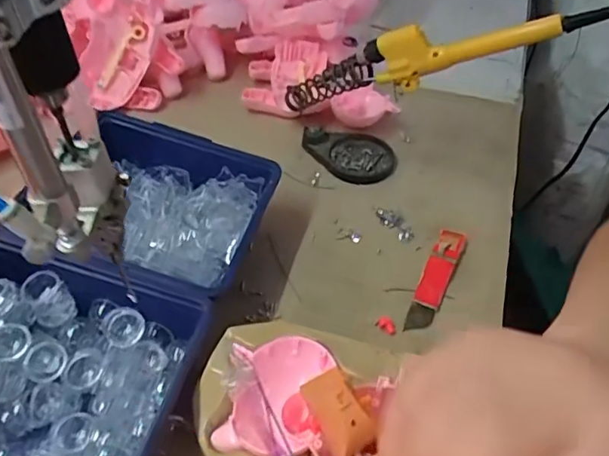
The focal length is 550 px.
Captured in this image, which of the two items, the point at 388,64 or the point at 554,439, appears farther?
the point at 388,64

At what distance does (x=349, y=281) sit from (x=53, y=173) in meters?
0.28

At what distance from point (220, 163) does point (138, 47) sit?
20.4 cm

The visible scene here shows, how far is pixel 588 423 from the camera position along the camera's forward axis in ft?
0.41

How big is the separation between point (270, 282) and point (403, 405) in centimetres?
29.4

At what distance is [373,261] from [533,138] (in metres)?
0.55

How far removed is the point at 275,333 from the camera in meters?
0.35

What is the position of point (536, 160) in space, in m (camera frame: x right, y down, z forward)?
(0.391, -0.113, 0.909)

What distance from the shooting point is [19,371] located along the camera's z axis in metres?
0.35

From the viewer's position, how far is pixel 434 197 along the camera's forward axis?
1.703ft

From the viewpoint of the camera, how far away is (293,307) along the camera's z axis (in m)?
0.43

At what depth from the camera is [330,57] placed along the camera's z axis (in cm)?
63.3

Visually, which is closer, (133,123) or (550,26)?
(550,26)

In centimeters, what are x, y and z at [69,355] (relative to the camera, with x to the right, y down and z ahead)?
(-15.3, 8.3, 37.0)

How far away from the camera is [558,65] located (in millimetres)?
800

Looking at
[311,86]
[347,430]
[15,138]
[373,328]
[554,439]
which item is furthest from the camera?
[311,86]

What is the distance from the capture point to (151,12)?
1.815ft

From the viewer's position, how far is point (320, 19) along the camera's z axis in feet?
1.86

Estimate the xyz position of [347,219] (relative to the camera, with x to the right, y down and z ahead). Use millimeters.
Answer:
(39, -7, 492)

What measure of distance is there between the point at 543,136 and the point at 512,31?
515 millimetres

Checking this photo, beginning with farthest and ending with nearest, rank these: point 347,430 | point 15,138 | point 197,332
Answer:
point 197,332, point 347,430, point 15,138

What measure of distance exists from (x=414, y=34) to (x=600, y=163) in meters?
0.61

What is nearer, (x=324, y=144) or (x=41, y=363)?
(x=41, y=363)
